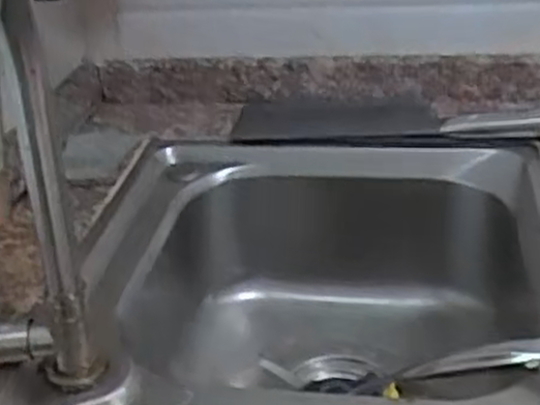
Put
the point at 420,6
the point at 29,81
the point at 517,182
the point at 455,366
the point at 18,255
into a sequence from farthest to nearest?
the point at 420,6 > the point at 517,182 > the point at 18,255 > the point at 455,366 > the point at 29,81

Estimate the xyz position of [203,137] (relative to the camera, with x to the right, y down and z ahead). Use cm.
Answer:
(-7.1, -7.0, 84.2)

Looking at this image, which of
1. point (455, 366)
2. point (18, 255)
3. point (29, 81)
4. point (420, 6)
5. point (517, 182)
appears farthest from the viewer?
point (420, 6)

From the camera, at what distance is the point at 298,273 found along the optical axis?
2.742 feet

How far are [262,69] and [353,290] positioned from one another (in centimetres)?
26.7

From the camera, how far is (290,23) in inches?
35.48

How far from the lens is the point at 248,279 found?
83.8cm

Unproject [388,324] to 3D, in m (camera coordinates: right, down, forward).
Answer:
(0.122, 0.125, 0.830)

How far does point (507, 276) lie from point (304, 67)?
12.37 inches

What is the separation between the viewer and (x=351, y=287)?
2.732 feet

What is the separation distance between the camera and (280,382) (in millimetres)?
776

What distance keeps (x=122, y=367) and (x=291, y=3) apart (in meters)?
0.475

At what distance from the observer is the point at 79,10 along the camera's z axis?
0.919m

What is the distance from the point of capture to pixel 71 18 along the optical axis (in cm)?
89.9

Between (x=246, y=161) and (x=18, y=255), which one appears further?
(x=246, y=161)

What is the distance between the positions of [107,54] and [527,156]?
48.6cm

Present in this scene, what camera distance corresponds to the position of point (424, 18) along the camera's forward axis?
0.860 m

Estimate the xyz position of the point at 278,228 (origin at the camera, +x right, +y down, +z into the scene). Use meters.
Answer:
(0.009, 0.026, 0.823)

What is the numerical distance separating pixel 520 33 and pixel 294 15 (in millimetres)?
250

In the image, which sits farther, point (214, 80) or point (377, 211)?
point (214, 80)

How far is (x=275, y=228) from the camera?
82.3 cm

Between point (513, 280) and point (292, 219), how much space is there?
0.225 meters
